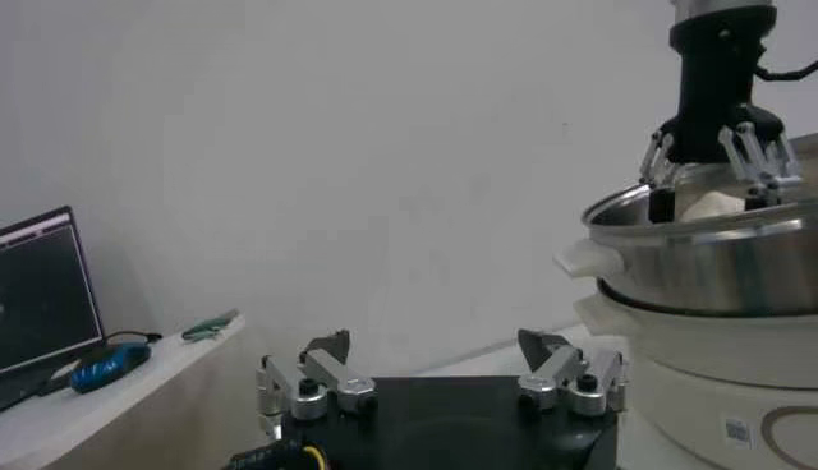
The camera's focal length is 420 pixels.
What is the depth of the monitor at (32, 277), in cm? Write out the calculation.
Actual size ≈ 23.0 cm
Edge pixels: (19, 224), (53, 360)
Size in pixels = √((53 − 19)² + (360 − 224)²) = 140 px
Depth = focal length × actual size ÷ size in pixels = 420 × 23.0 ÷ 140 = 69.0 cm
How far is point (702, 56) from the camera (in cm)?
32.9
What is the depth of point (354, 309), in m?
0.737
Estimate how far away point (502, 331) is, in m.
0.725
